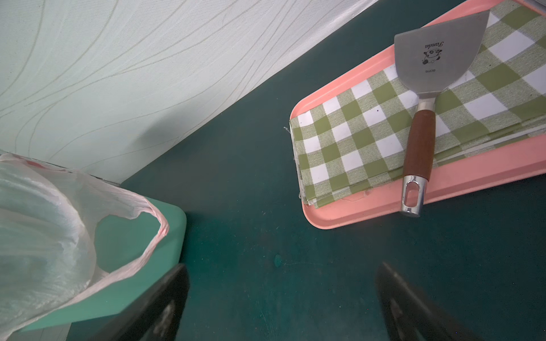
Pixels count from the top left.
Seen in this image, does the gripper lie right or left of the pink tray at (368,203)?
Left.
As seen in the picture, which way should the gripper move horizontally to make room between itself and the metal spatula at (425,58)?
Left.
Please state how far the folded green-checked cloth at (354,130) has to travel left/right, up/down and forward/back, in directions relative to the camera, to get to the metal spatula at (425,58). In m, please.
0.076 m right, 0.078 m up, 0.035 m back.
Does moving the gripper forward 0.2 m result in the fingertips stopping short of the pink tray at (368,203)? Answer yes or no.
No.
